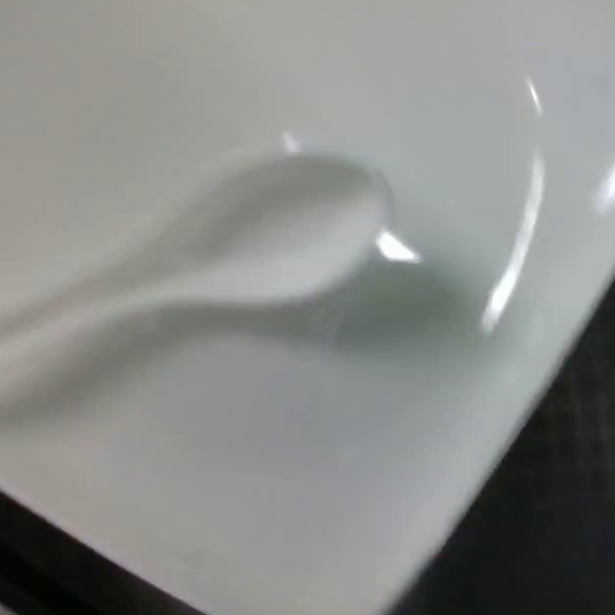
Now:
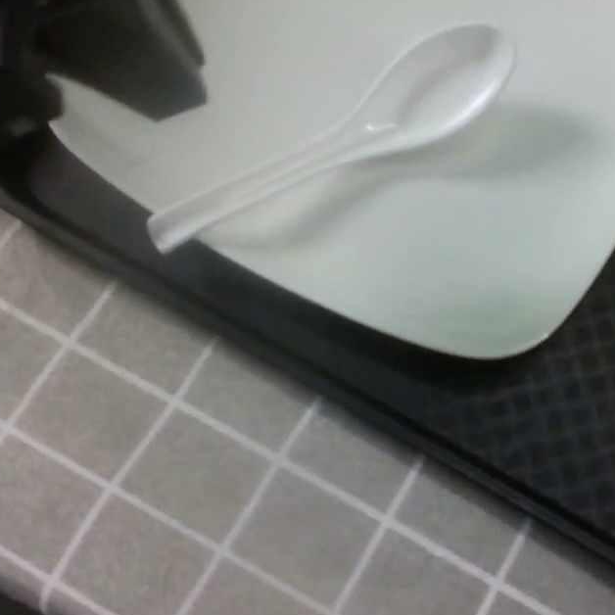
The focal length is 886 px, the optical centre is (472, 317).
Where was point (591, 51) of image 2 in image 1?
[497, 200]
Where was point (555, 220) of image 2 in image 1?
[406, 424]
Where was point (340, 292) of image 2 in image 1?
[102, 492]
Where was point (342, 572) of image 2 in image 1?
out of view
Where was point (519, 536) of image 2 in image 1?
out of view
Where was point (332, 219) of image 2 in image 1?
[107, 382]
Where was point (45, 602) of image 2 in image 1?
out of view
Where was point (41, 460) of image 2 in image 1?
out of view
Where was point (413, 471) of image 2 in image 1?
out of view
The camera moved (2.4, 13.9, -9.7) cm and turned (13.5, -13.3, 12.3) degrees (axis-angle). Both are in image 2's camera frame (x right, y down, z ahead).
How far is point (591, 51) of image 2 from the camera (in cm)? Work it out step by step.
In image 1: (497, 200)
Lens distortion: small
Without the rotation = (497, 200) rotated by (-13.5, 13.3, -12.3) degrees = (703, 383)
Disparity in y = 383 − 51 = 332 px
Pixels from centre = 383 − 317 = 66 px
Depth = (focal length × move down − pixels from centre × move ahead) ÷ disparity = (886 × 13.9 − 66 × (-9.7)) ÷ 332 = (12315.4 − (-640.2)) ÷ 332 = 12955.6 ÷ 332 = 39.0 cm
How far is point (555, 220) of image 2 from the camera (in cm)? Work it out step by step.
In image 1: (406, 424)
Lens distortion: small
Without the rotation = (406, 424) rotated by (-13.5, 13.3, -12.3) degrees = (665, 638)
Disparity in y = 638 − 220 = 418 px
Pixels from centre = 638 − 317 = 321 px
Depth = (focal length × move down − pixels from centre × move ahead) ÷ disparity = (886 × 13.9 − 321 × (-9.7)) ÷ 418 = (12315.4 − (-3113.7)) ÷ 418 = 15429.1 ÷ 418 = 36.9 cm
